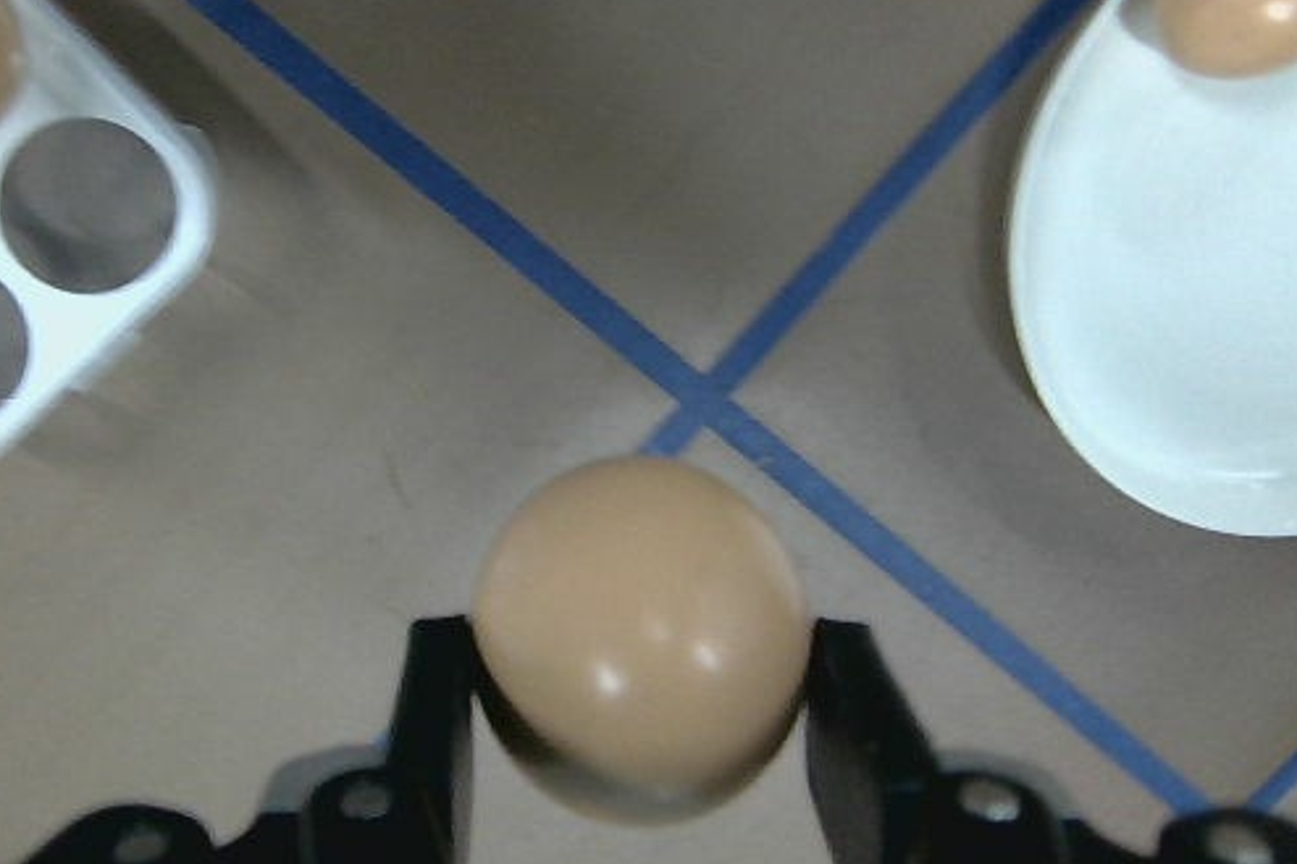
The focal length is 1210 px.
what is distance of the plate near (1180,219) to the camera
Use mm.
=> ~326 millimeters
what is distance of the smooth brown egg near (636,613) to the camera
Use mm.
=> ~132 millimeters
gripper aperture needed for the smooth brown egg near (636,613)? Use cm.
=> ~3.8 centimeters
